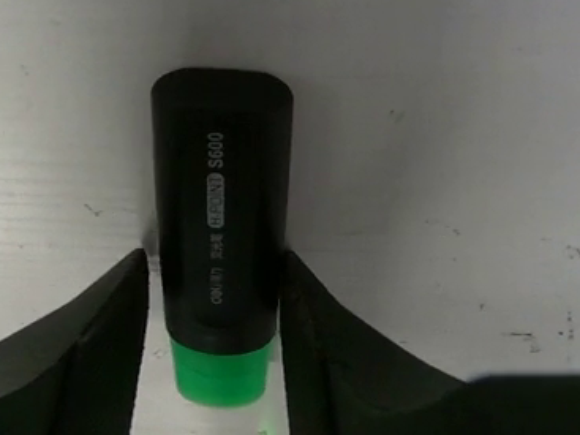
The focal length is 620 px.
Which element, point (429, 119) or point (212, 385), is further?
point (212, 385)

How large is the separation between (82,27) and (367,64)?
0.05 metres

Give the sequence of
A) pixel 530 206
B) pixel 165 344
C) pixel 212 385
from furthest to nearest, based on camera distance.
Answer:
1. pixel 165 344
2. pixel 212 385
3. pixel 530 206

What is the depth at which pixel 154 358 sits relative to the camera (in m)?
0.19

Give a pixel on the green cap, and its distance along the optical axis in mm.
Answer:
(220,372), 156 mm

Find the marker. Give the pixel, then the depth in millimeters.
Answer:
[220,185], 114 millimeters

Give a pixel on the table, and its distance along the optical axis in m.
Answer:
(523, 43), 0.102 m

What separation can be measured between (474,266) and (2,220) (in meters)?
0.11

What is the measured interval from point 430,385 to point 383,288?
0.08 metres

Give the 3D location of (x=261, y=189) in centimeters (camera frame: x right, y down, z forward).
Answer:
(-0.6, -0.5, 11.7)

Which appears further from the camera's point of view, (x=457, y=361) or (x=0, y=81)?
(x=457, y=361)

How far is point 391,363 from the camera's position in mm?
86

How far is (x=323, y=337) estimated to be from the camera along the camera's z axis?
9.4 cm

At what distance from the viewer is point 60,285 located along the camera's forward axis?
16.1cm

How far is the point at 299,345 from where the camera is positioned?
0.11m

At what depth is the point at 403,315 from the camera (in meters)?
0.17

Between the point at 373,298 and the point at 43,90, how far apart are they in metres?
0.10

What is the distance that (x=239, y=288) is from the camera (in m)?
0.14

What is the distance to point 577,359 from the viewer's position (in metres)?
0.18

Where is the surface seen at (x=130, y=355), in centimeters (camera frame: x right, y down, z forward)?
(-3.2, 2.7, 12.3)
